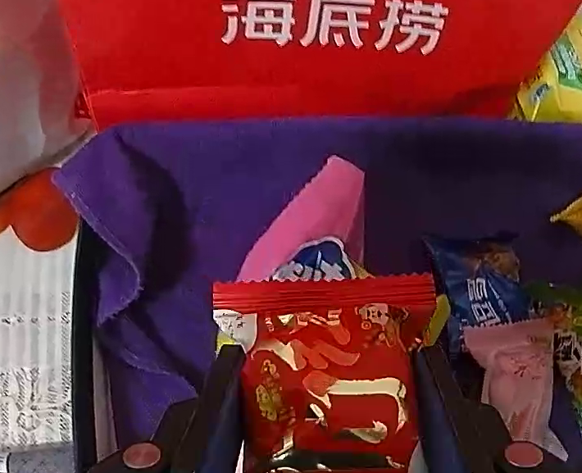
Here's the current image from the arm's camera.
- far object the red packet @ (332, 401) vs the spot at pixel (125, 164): the spot at pixel (125, 164)
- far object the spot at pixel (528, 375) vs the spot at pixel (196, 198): the spot at pixel (196, 198)
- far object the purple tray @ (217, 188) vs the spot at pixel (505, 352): the purple tray @ (217, 188)
